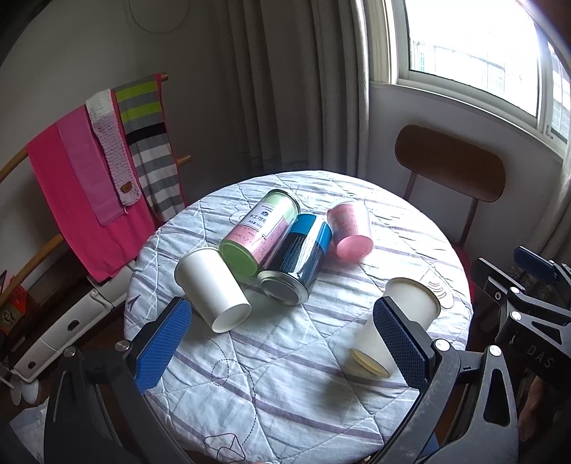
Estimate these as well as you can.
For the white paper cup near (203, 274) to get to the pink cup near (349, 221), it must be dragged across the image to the right.
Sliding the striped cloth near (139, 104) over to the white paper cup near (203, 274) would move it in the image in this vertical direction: down.
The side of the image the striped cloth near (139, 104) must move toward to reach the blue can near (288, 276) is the right.
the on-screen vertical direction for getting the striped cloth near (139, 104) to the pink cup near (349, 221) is down
